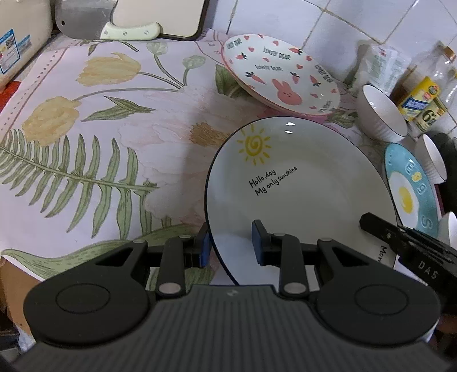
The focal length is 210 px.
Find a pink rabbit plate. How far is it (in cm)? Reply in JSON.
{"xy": [281, 83], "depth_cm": 31.0}
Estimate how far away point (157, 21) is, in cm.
28.0
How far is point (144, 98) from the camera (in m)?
0.239
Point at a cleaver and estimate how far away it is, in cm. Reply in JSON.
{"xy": [108, 22], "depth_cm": 25.6}
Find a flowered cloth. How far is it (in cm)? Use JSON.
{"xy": [100, 128], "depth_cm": 20.6}
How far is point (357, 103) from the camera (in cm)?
31.3
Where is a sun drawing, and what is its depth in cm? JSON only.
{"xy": [254, 145], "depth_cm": 19.1}
